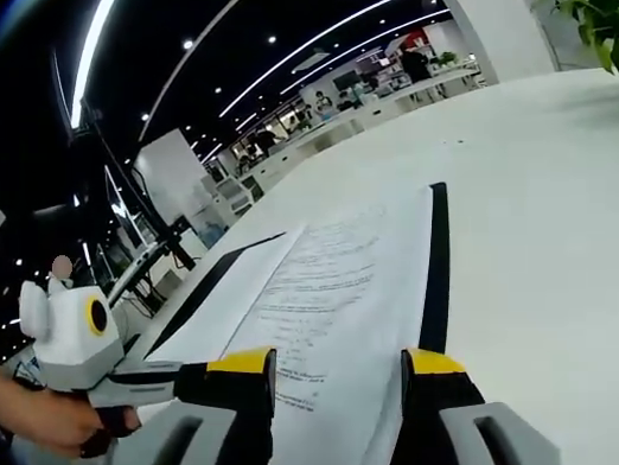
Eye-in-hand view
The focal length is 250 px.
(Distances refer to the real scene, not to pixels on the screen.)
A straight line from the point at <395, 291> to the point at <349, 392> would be 7.8cm long.
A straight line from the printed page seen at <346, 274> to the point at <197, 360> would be 19.5cm long.
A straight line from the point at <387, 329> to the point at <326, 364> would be 4.4cm long.
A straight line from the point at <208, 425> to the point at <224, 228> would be 421.4cm long.
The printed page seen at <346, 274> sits 21.5cm from the camera.
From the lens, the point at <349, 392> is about 11.5cm away.
